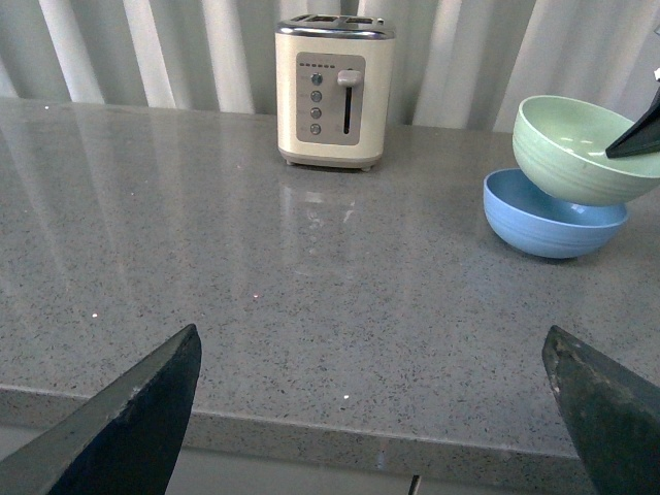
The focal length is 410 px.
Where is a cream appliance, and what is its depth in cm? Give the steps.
Pixel: (335, 59)
Edges: (276, 86), (387, 95)
Span in the image = √((387 − 276)² + (95 − 86)²) = 111 px
Actual span ≈ 14.2 cm
Distance = focal length × actual span ÷ span in the image = 410 × 14.2 ÷ 111 = 52.5 cm
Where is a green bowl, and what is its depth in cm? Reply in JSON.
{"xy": [562, 134], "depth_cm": 41.5}
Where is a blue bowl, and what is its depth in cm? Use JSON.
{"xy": [539, 224], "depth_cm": 35.8}
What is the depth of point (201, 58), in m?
0.80
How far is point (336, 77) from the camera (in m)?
0.50
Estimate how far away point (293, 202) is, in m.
0.49
